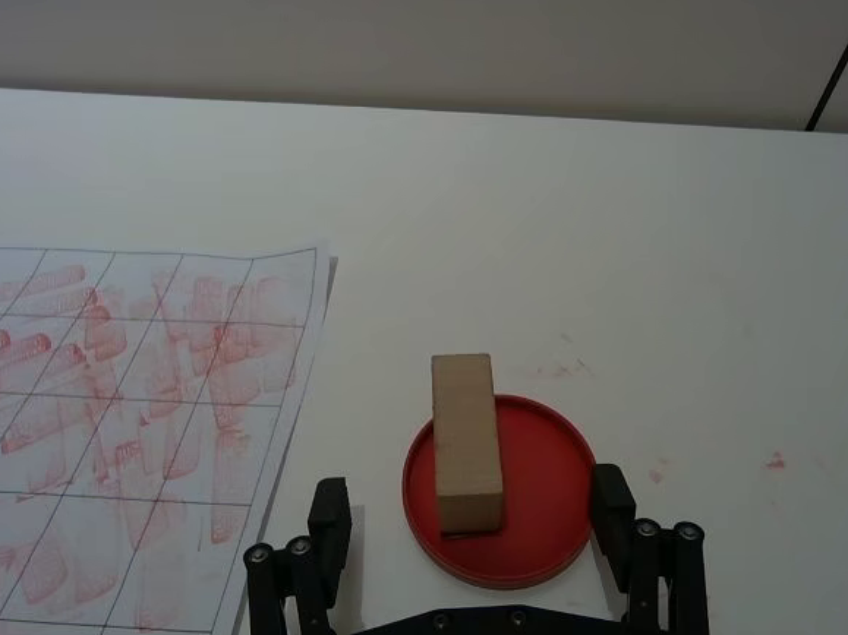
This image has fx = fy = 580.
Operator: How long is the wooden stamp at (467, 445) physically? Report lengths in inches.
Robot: 2.2in
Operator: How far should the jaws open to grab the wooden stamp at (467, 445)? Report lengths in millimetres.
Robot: 19mm
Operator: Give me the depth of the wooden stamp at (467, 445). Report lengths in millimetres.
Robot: 172mm
